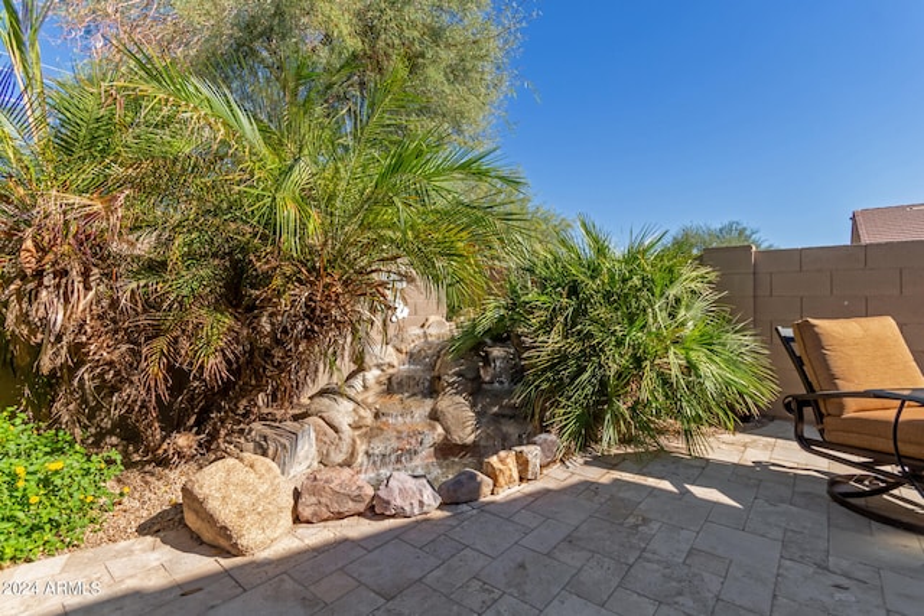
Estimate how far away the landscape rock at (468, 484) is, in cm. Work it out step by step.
Endpoints: (441, 500), (492, 480)
Physical span ≈ 38.0 cm
Span in pixels = √((492 - 441)² + (500 - 480)²) = 55 px
Focal length ≈ 410 px
Depth = focal length × physical span / span in pixels = 410 × 38.0 / 55 = 283.3 cm
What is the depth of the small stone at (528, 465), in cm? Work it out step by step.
Endpoints: (526, 444), (526, 481)
Physical span ≈ 28.1 cm
Span in pixels = 481 - 444 = 37 px
Depth = focal length × physical span / span in pixels = 410 × 28.1 / 37 = 311.4 cm
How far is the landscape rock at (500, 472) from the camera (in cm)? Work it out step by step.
Endpoints: (494, 454), (510, 489)
Physical span ≈ 28.5 cm
Span in pixels = √((510 - 494)² + (489 - 454)²) = 38 px
Depth = focal length × physical span / span in pixels = 410 × 28.5 / 38 = 307.5 cm
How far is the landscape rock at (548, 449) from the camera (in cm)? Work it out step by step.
Endpoints: (542, 433), (554, 462)
Physical span ≈ 26.6 cm
Span in pixels = √((554 - 542)² + (462 - 433)²) = 31 px
Depth = focal length × physical span / span in pixels = 410 × 26.6 / 31 = 351.8 cm
